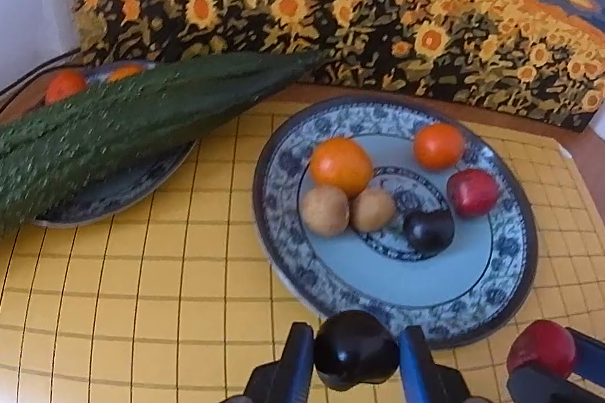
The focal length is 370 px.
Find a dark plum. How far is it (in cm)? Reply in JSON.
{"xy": [355, 350], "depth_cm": 11.2}
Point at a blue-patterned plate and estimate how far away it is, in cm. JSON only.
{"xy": [491, 305], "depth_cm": 19.6}
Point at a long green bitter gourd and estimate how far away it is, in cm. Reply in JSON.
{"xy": [82, 140], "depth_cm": 14.5}
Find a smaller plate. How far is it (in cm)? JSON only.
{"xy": [137, 189], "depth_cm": 18.5}
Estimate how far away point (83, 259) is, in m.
0.167
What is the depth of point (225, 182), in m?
0.212
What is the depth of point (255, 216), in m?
0.180
